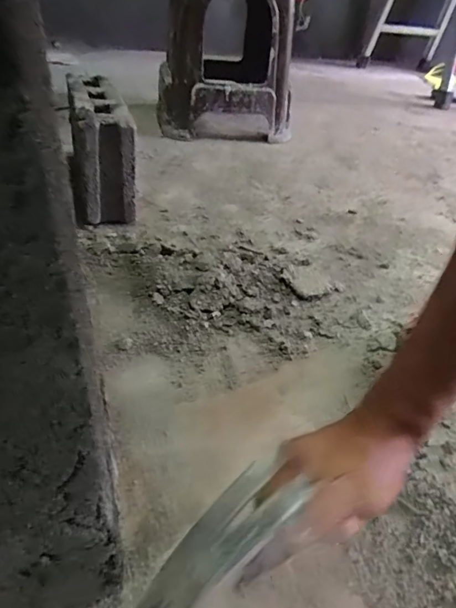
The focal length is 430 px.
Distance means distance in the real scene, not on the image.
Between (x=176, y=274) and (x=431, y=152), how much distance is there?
124.5 centimetres

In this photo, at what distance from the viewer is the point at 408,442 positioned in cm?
29.9

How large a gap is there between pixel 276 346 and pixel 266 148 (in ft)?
3.040

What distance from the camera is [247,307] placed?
2.248ft

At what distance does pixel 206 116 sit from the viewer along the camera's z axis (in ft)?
4.445

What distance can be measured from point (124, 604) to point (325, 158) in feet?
4.341

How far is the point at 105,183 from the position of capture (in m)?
0.820

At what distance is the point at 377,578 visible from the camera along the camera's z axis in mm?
395

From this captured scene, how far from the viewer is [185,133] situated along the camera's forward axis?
4.416ft

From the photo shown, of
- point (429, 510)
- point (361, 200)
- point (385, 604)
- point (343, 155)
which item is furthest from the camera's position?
point (343, 155)

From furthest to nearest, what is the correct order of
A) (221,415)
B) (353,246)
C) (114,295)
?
(353,246), (114,295), (221,415)

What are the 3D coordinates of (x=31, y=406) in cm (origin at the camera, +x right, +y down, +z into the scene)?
(-8.6, 4.5, 18.6)

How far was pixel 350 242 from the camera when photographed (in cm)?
91.9

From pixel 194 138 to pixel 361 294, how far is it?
0.863 meters

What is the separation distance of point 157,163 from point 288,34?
577 mm

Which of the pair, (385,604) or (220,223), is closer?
(385,604)

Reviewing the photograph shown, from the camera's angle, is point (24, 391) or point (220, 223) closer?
point (24, 391)

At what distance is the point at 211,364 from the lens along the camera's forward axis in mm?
592

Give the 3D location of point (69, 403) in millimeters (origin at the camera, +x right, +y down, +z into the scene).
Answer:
(-71, 45, 191)

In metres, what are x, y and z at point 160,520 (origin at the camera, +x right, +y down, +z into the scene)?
(-0.066, 0.214, 0.420)

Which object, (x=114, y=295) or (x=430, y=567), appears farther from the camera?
(x=114, y=295)

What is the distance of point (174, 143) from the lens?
130.6 cm

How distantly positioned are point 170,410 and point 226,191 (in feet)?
2.299
